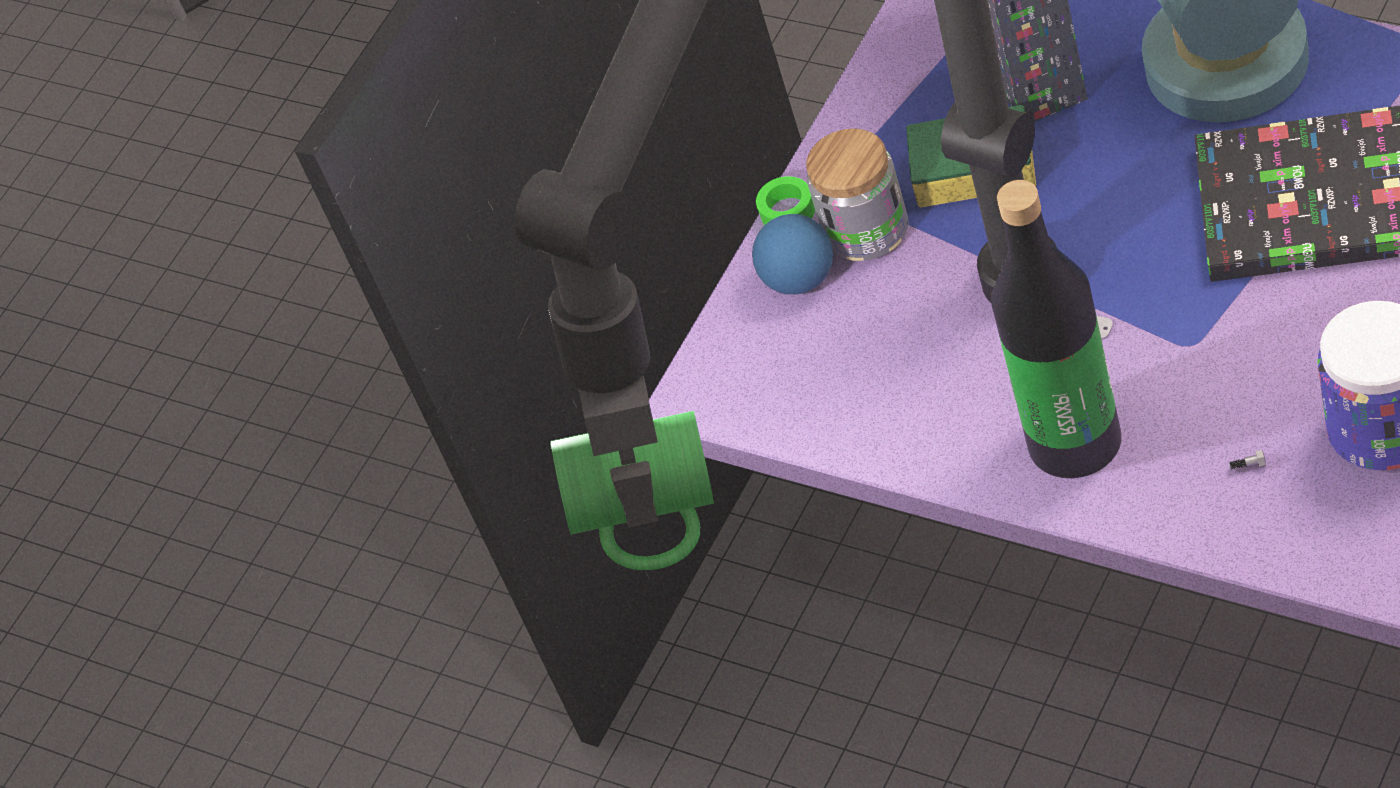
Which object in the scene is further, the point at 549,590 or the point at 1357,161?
the point at 549,590

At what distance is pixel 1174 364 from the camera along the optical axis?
8.607ft

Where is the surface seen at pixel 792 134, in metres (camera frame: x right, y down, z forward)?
(0.096, -0.269, 3.347)

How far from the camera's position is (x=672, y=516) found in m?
3.308

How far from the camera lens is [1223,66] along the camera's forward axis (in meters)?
2.754

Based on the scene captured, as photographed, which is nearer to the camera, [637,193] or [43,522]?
[637,193]

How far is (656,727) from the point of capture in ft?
10.759

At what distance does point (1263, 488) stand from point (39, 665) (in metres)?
1.540

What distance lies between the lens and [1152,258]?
2.696 metres

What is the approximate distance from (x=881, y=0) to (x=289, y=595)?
3.332 feet

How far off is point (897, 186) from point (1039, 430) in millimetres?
300

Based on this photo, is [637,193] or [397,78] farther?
[637,193]

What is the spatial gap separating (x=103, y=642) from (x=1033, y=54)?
4.348ft

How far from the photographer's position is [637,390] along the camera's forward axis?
2.146m

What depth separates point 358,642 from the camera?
11.268 feet

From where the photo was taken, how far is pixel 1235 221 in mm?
2674

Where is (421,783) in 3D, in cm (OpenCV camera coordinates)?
(-28.5, 39.8, 330.4)
